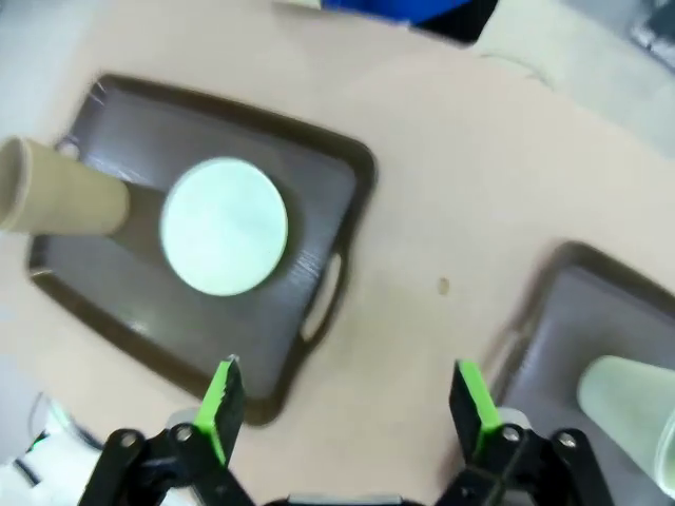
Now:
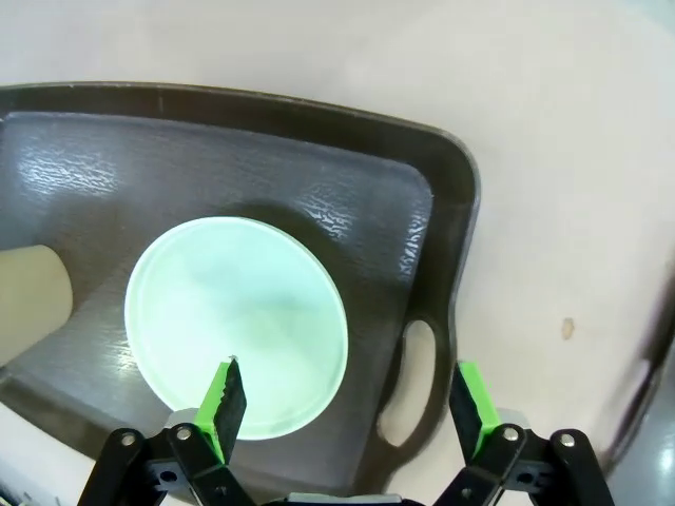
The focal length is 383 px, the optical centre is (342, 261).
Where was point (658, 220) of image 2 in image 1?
[525, 222]
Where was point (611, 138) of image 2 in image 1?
[487, 163]
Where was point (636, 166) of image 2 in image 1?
[507, 182]
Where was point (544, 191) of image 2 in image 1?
[430, 190]
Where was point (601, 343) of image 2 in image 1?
[473, 304]
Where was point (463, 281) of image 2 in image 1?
[369, 238]
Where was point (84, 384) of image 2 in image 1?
[109, 278]
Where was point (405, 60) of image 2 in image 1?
[356, 106]
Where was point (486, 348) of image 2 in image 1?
[381, 287]
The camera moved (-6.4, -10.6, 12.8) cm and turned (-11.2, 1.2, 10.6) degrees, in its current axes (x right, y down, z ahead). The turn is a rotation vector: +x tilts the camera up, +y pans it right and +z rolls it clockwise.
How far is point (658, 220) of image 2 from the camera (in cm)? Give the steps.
Same point in image 1: (525, 222)
Lens distortion: too large to triangulate
Estimated depth ≈ 19.9 cm
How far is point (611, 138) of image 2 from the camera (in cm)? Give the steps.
Same point in image 1: (487, 163)
Lens distortion: too large to triangulate
Estimated depth ≈ 19.3 cm
